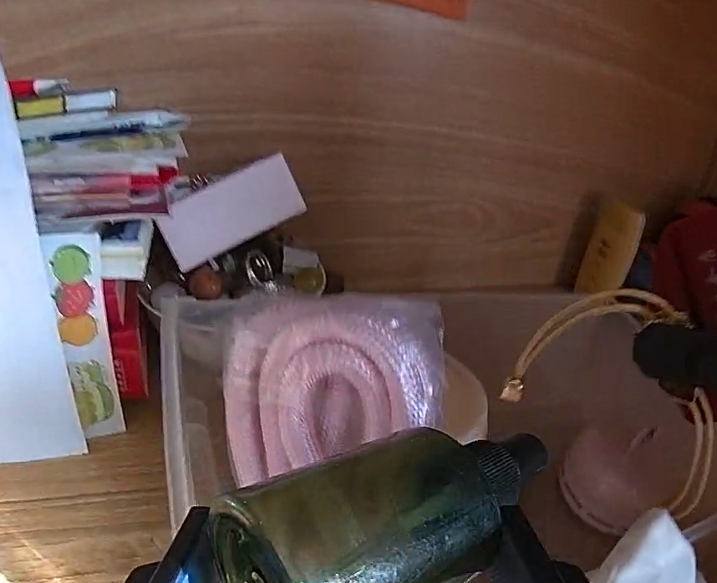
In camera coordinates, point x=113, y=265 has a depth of 20.9 cm.
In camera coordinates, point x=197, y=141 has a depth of 29.6 cm.
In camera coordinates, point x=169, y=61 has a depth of 26.4 cm.
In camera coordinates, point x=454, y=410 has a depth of 19.3 cm.
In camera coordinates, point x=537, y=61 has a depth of 33.9 cm.
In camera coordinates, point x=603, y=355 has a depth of 29.5 cm.
